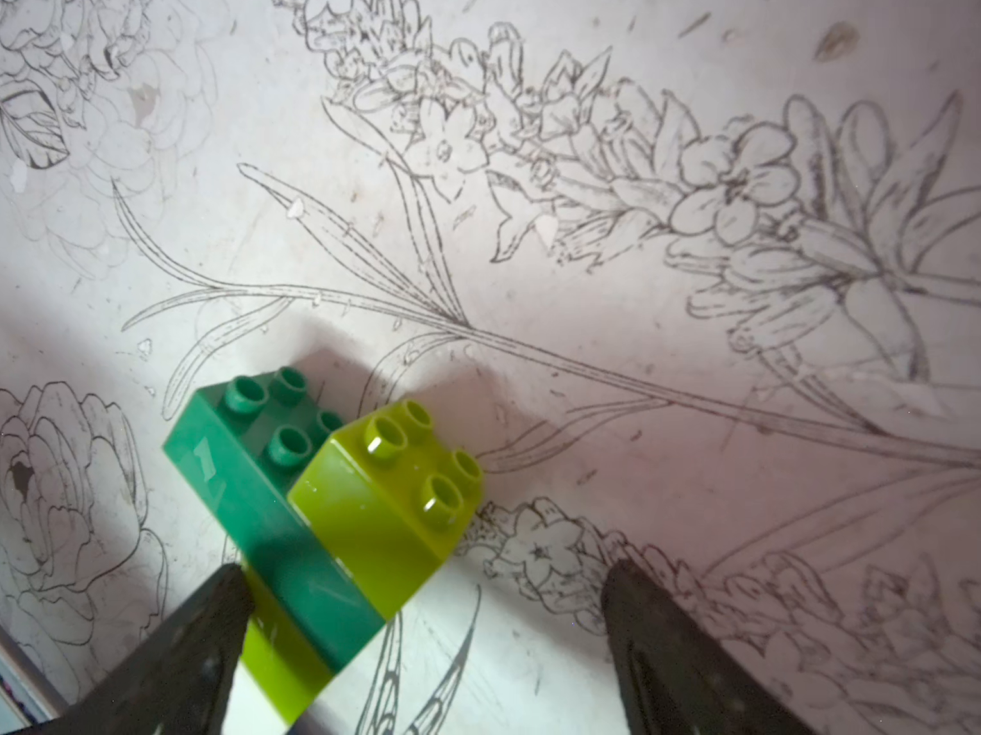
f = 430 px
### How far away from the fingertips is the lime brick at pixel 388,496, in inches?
about 1.1 in

